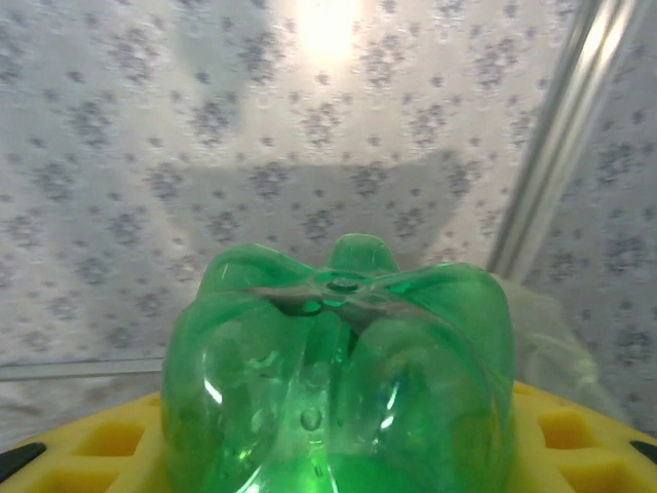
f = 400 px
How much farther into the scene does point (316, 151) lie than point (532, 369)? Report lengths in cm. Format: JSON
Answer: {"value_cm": 14.7}
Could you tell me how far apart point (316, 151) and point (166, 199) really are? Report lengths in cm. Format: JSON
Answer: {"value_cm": 18.1}
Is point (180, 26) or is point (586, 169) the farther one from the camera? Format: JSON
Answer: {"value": "point (586, 169)"}
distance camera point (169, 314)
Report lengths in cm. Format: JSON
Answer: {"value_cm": 56.9}
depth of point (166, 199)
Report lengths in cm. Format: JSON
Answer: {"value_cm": 45.8}
